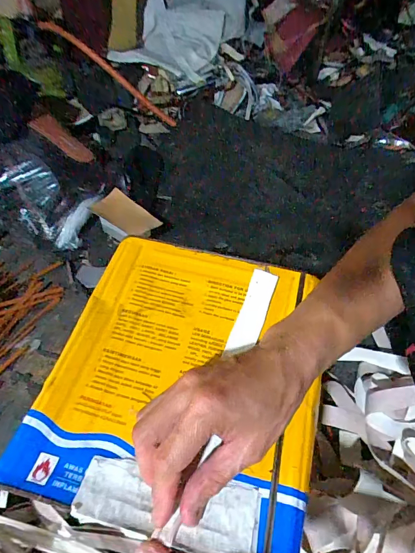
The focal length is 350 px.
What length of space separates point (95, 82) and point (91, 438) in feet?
3.175

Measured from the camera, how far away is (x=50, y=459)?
0.267 meters

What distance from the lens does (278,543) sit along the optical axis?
0.781 feet

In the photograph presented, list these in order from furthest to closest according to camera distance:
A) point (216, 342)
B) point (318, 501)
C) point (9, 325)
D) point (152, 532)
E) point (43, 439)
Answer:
1. point (9, 325)
2. point (318, 501)
3. point (216, 342)
4. point (43, 439)
5. point (152, 532)

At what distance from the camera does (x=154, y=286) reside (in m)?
0.368

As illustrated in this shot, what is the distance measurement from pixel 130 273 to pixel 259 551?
0.848 feet

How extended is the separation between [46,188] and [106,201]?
0.139 metres

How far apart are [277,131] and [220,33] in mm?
427

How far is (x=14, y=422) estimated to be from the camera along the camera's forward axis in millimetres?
527

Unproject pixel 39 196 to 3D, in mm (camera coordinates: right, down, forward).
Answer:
(-366, -174, 775)

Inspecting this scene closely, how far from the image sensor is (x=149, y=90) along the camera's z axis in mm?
1055

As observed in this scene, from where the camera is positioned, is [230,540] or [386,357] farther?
[386,357]

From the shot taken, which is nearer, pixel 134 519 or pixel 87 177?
pixel 134 519

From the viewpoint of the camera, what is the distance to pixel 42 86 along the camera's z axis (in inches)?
36.03

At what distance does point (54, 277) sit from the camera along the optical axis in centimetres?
71.6

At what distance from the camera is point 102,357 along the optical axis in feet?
1.054

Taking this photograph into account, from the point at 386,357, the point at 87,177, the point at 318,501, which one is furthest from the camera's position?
the point at 87,177

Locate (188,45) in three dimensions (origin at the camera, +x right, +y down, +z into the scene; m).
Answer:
(-0.065, -0.771, 1.180)

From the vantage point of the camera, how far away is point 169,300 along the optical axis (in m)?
0.360

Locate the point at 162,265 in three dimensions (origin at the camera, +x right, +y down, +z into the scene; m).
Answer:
(-0.048, -0.011, 0.379)

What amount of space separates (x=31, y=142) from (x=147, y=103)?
39.2 cm

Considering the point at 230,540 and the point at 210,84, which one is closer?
the point at 230,540

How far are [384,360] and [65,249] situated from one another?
637 mm
